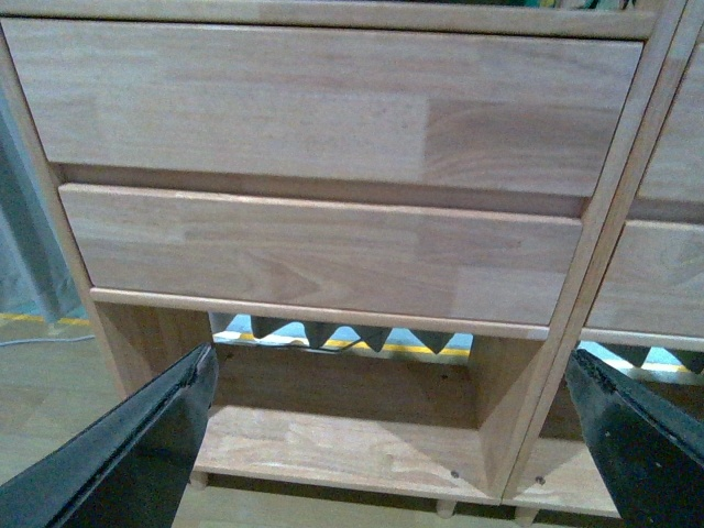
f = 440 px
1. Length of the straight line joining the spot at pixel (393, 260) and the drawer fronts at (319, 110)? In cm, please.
Approximately 17.0 centimetres.
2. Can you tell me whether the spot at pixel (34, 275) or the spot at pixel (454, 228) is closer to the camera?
The spot at pixel (454, 228).
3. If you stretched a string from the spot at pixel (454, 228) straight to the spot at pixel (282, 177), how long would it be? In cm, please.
Approximately 18.0 centimetres.
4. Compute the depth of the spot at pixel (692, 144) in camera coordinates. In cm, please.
Approximately 38.0 centimetres.
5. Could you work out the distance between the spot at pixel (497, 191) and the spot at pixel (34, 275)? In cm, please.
Approximately 111.4 centimetres.
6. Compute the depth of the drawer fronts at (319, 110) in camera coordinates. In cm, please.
Approximately 39.5 centimetres.
